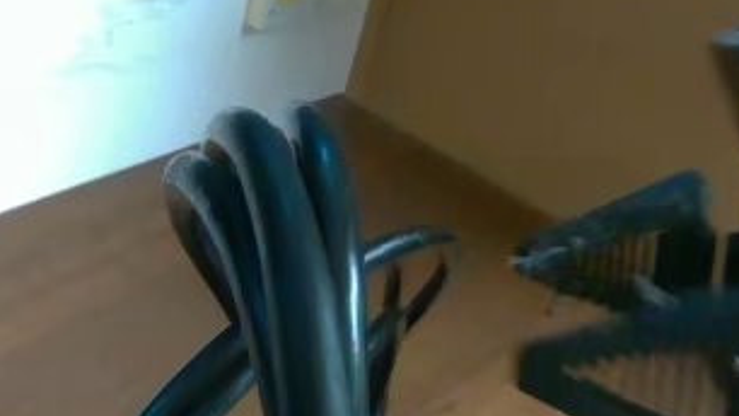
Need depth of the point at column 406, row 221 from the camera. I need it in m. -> Estimated at 0.891 m.
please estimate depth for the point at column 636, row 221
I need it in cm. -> Roughly 31.3 cm.
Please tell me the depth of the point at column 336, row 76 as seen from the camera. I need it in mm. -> The camera is 1078 mm from the point at column 336, row 76.
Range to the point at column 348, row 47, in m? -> It's 1.063 m away.
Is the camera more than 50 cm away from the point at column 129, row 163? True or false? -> True
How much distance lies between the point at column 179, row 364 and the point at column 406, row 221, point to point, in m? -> Approximately 0.345 m.
